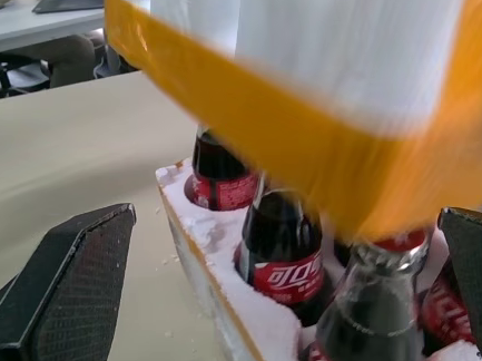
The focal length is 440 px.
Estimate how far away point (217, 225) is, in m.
0.303
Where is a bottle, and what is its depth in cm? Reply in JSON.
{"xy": [364, 357], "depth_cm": 18.5}
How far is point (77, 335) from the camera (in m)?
0.069
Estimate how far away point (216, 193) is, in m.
0.321
